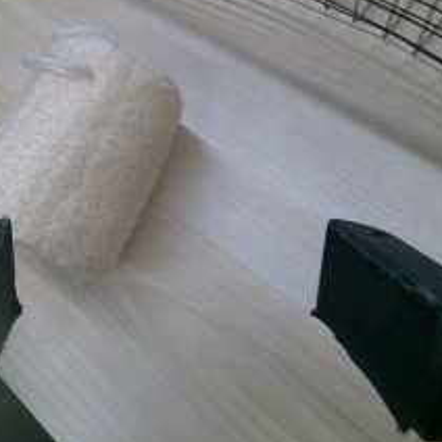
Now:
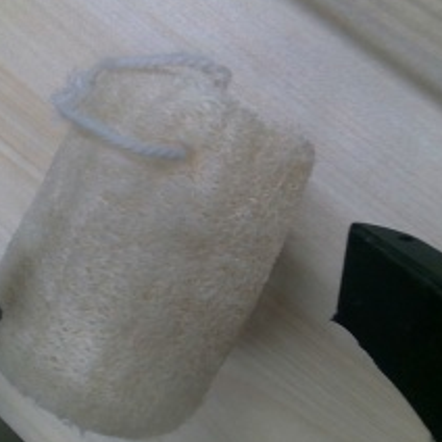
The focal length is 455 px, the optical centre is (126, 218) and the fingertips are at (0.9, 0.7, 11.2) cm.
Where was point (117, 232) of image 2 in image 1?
[45, 114]
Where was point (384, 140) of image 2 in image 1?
[244, 104]
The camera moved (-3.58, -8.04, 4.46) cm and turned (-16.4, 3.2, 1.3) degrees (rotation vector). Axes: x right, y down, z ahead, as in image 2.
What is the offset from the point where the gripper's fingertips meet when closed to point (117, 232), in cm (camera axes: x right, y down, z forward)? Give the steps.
In image 1: (45, 114)
Lens distortion: small
Without the rotation = (45, 114) rotated by (16.4, -3.2, -1.3) degrees = (3, -37)
Disparity in y = -37 - 232 = -269 px
Pixels from centre = -37 - 218 = -255 px
Depth = (focal length · move down - pixels from centre · move ahead) / disparity = (455 · (-8.04) - (-255) · 4.46) / (-269) = (-3658.2 - (-1137.3)) / (-269) = -2520.9 / (-269) = 9.4 cm
Right of the camera = (x - centre x) · depth / focal length = (117 - 126) · 9.4 / 455 = -0.2 cm
Down from the camera = (y - centre y) · depth / focal length = (232 - 218) · 9.4 / 455 = 0.3 cm
From the fingertips = (right, down, depth) - fingertips = (-0.2, 0.3, 9.4) - (0.9, 0.7, 11.2) = (-1.1, -0.4, -1.8) cm
Is that point where the fingertips would close? yes
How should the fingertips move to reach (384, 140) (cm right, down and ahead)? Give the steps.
In image 1: (244, 104)
Lens distortion: small
Without the rotation = (244, 104) rotated by (16.4, -3.2, -1.3) degrees = (226, -50)
Disparity in y = -50 - 140 = -190 px
Pixels from centre = -50 - 218 = -268 px
Depth = (focal length · move down - pixels from centre · move ahead) / disparity = (455 · (-8.04) - (-268) · 4.46) / (-190) = (-3658.2 - (-1195.28)) / (-190) = -2462.92 / (-190) = 13.0 cm
Right of the camera = (x - centre x) · depth / focal length = (384 - 126) · 13.0 / 455 = 7.4 cm
Down from the camera = (y - centre y) · depth / focal length = (140 - 218) · 13.0 / 455 = -2.2 cm
From the fingertips = (right, down, depth) - fingertips = (7.4, -2.2, 13.0) - (0.9, 0.7, 11.2) = (6.5, -2.9, 1.8) cm
Is that point where the fingertips would close? no
